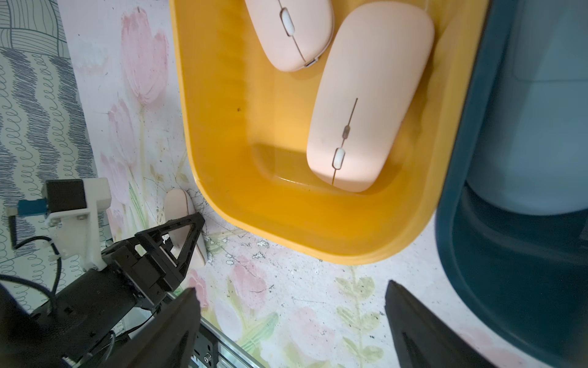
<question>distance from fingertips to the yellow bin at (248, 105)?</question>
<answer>15.5 centimeters from the fingertips.</answer>
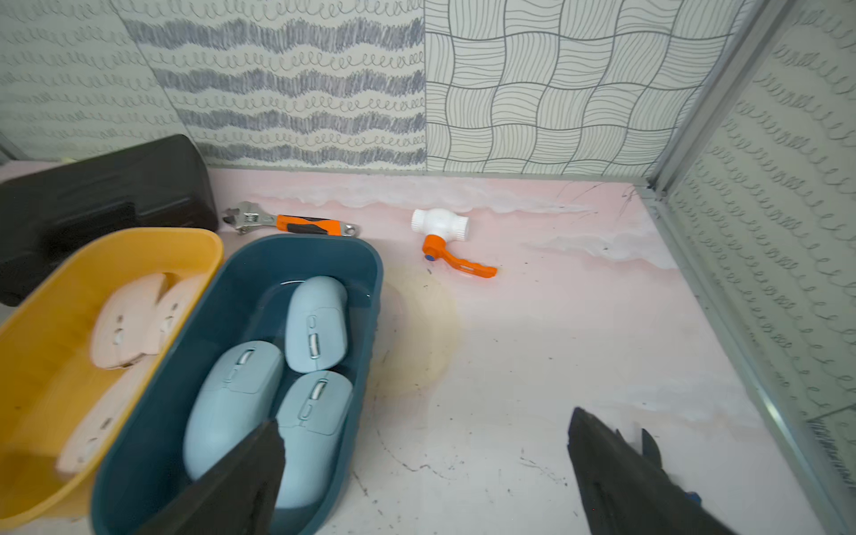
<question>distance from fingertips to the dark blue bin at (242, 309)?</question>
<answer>29.8 centimeters from the fingertips.</answer>
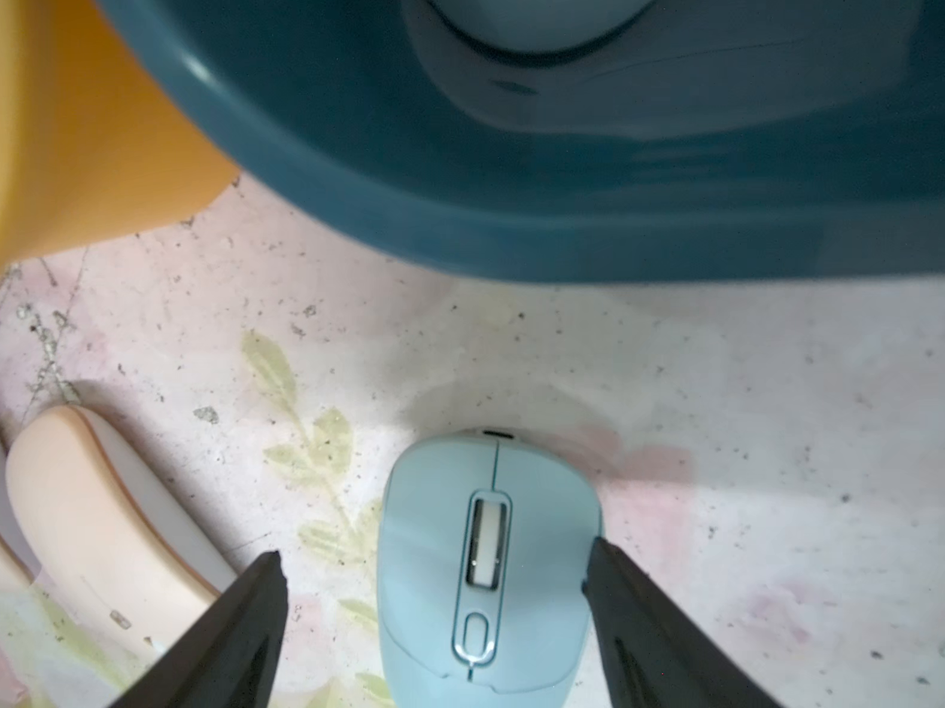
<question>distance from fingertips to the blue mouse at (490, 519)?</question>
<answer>1.7 centimeters from the fingertips.</answer>
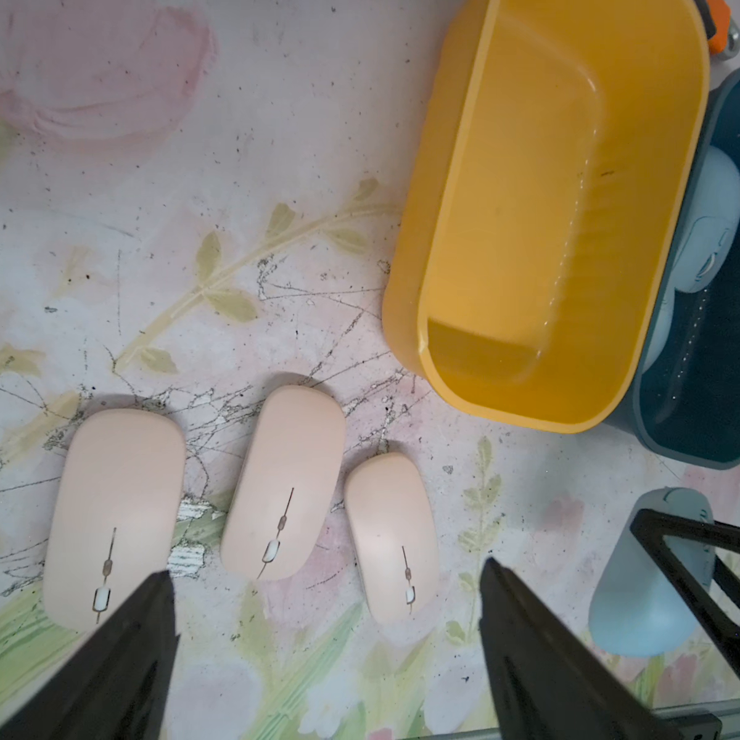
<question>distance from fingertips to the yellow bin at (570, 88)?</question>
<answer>34.0 centimeters from the fingertips.</answer>
